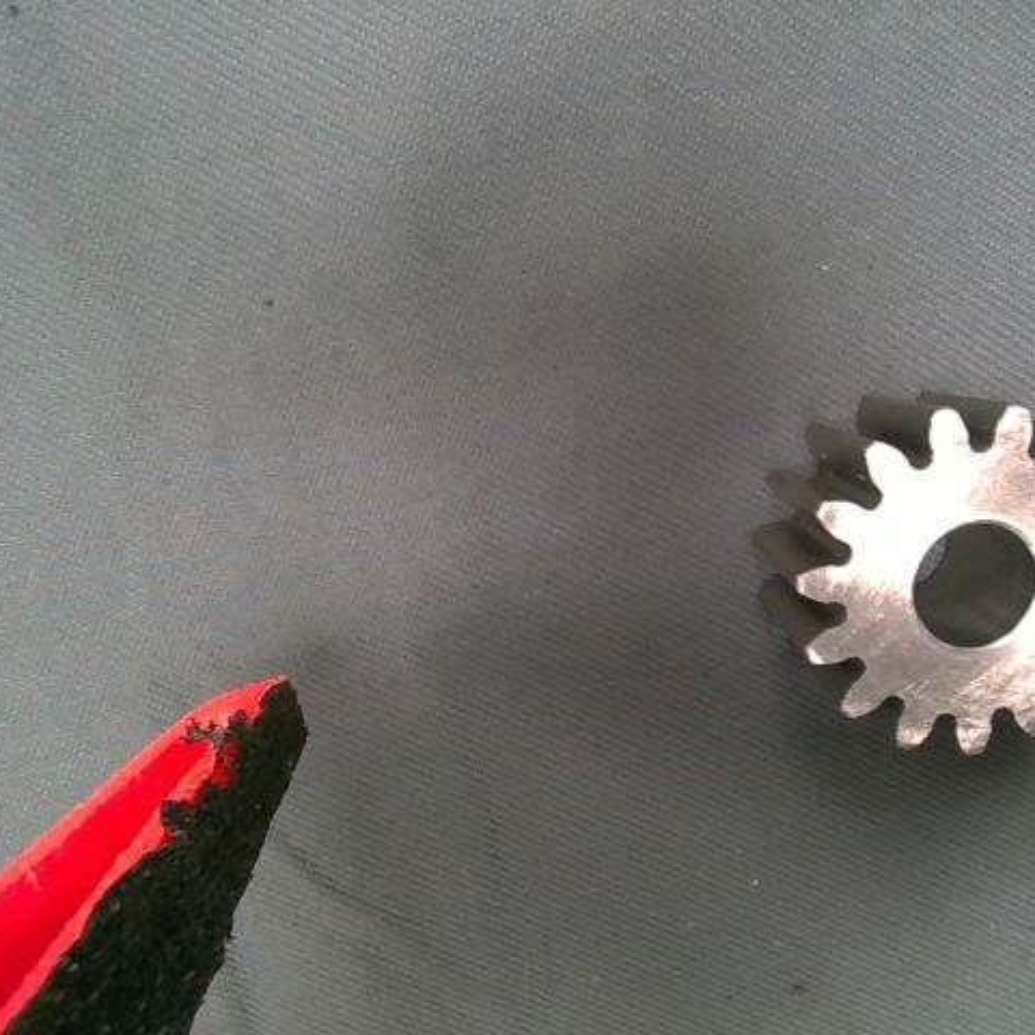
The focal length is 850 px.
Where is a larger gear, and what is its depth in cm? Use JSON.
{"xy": [949, 559], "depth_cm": 12.1}
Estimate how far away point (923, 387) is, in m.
0.12
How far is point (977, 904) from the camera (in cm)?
13.7
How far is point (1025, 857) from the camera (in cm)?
13.6
